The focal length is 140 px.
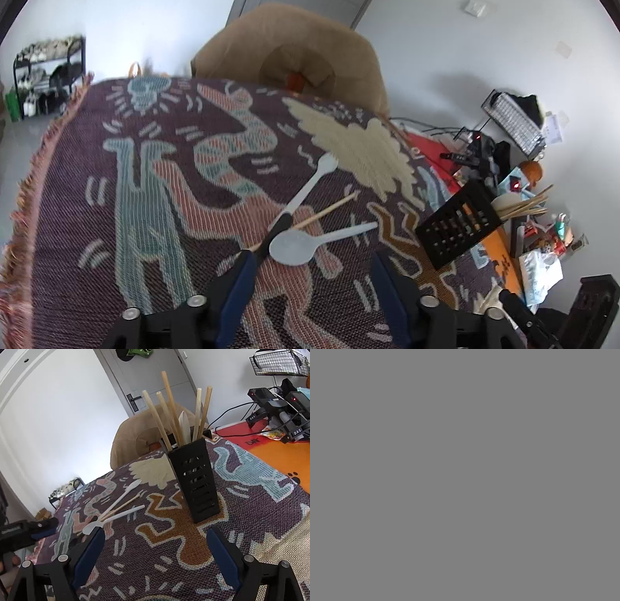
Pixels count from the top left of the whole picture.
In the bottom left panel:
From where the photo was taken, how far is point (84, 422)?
61.00 inches

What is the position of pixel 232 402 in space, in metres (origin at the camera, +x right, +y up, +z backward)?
(0.615, 0.597, -0.935)

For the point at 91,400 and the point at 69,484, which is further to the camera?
the point at 69,484

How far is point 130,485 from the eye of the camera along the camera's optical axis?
0.39m

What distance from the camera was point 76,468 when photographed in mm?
1812

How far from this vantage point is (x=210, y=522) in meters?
0.20

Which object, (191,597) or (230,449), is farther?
(230,449)

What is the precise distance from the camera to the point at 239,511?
18.6cm

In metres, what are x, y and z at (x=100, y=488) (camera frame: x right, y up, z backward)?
(-0.194, -0.043, -0.485)

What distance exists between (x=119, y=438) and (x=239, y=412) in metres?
0.91

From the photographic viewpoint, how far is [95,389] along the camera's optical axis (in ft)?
4.54

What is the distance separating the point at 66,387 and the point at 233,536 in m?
2.03

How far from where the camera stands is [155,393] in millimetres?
1493

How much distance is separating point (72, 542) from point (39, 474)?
2.21m

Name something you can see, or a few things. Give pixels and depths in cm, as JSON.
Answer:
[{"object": "black slotted holder", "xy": [196, 480], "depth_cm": 17.3}]

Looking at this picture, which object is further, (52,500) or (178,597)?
(52,500)

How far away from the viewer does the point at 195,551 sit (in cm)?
16.7

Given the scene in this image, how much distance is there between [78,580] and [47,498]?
8.769ft
